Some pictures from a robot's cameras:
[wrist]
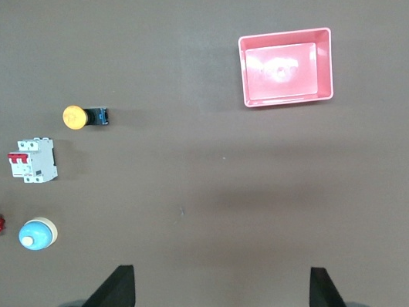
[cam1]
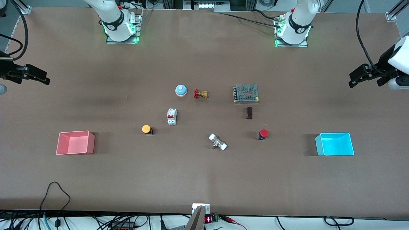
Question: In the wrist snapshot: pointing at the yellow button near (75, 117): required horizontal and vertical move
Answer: Left: 26.2cm, up: 10.3cm.

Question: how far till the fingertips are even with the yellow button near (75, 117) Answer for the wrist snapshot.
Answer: 33.7cm.

